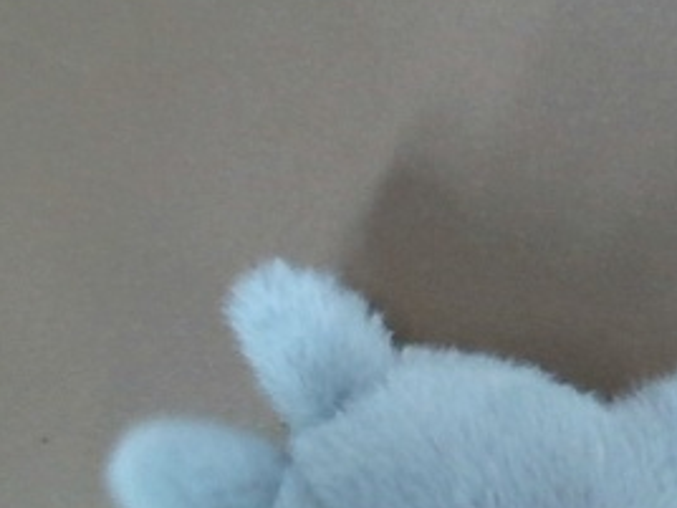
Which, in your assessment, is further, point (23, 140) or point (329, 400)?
point (23, 140)

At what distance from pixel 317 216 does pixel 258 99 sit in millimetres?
25

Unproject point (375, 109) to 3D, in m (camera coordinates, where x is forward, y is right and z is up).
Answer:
(0.189, 0.008, 0.027)

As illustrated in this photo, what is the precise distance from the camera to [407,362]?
169 millimetres

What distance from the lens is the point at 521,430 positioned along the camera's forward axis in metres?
0.148

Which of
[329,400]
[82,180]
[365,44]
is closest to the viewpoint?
[329,400]

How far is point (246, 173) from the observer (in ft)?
0.650

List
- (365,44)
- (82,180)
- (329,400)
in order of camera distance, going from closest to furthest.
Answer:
1. (329,400)
2. (365,44)
3. (82,180)

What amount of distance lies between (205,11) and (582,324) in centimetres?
9.4

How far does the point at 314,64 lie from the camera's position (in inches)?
7.53

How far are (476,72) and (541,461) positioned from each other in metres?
0.077

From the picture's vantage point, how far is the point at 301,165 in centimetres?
19.5

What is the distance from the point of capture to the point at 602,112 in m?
0.178

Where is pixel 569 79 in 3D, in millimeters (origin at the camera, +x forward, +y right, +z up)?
(179, 43, 32)

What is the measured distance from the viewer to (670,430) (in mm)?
156

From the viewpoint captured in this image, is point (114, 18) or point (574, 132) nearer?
point (574, 132)

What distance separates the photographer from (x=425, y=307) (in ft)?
0.624

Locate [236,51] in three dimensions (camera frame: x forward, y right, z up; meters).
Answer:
(0.196, -0.019, 0.039)

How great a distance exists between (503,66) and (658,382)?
0.065 m

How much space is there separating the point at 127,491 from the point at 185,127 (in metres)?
0.070

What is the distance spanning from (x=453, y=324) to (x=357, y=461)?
0.049 meters

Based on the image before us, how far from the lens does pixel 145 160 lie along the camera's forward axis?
0.204 m

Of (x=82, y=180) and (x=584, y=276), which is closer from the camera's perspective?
(x=584, y=276)
